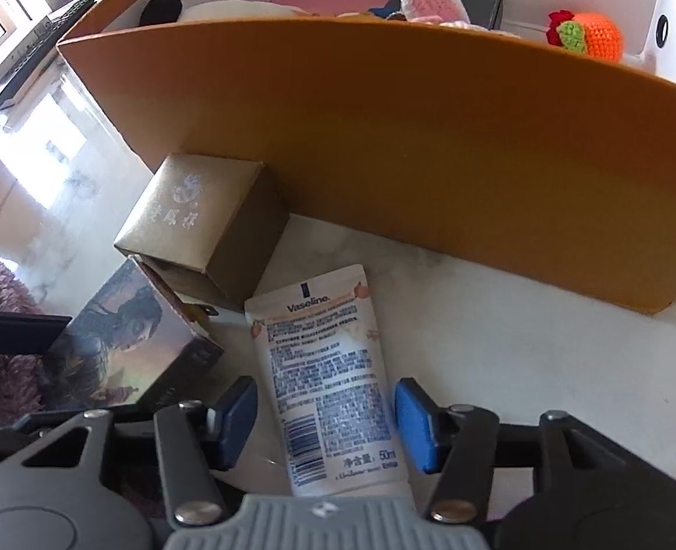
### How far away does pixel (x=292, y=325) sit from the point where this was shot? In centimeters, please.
That's 18.5 centimeters.

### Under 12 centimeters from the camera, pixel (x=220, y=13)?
no

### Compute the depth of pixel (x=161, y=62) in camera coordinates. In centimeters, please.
Looks like 14.7 centimeters.

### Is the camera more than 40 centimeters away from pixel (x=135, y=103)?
no

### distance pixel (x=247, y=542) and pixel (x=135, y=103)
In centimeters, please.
Just about 19.5 centimeters.

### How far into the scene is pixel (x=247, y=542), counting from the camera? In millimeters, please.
That's 45 millimeters.

